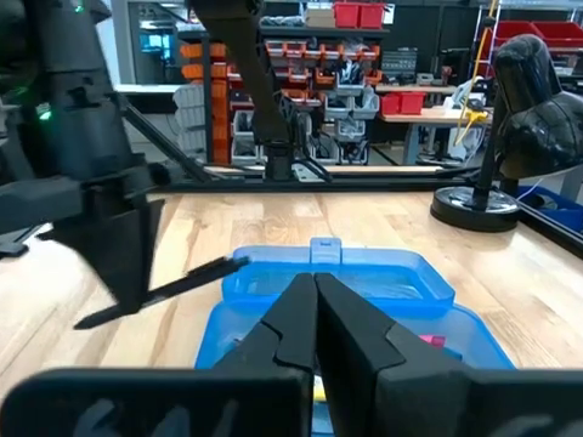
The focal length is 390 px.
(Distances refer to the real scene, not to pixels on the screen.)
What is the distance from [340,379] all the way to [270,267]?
0.370m

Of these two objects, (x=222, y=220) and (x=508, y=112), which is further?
(x=222, y=220)

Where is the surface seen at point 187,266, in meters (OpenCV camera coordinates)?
(-0.122, 0.056, 0.453)

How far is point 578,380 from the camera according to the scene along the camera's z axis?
0.114 feet

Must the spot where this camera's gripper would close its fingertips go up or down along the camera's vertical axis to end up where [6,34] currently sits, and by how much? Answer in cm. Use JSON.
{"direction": "up", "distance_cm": 11.1}

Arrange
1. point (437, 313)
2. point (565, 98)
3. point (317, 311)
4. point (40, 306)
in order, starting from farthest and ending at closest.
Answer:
point (565, 98) > point (40, 306) > point (437, 313) > point (317, 311)

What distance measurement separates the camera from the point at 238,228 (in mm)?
555

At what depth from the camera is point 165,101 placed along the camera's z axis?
10.962 feet

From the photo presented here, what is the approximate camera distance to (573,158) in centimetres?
45.0

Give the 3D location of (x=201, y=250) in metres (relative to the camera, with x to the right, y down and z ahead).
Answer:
(-0.115, 0.041, 0.493)

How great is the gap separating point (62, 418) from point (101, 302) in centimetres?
39.1

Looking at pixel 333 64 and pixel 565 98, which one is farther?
pixel 333 64

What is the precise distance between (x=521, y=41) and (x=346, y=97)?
172.7 centimetres

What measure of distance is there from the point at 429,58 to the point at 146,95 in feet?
8.591

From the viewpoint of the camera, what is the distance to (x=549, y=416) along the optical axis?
0.035 meters

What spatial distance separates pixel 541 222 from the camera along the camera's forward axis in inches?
22.65

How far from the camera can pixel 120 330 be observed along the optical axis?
34.4cm

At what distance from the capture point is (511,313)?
392mm

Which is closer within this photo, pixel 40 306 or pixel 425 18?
pixel 40 306

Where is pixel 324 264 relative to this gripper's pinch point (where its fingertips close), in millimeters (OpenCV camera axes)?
(32, 33, 343)

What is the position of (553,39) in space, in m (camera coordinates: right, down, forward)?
(2.257, -1.548, 3.478)

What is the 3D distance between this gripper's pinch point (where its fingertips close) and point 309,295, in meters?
0.023

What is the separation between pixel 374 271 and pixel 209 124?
2.135 meters

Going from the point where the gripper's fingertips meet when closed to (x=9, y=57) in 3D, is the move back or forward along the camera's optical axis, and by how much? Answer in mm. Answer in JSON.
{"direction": "forward", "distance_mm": 84}

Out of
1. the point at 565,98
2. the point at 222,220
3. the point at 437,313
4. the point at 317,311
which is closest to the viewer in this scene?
the point at 317,311

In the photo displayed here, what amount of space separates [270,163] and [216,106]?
1.825 meters

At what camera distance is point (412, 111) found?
2.250m
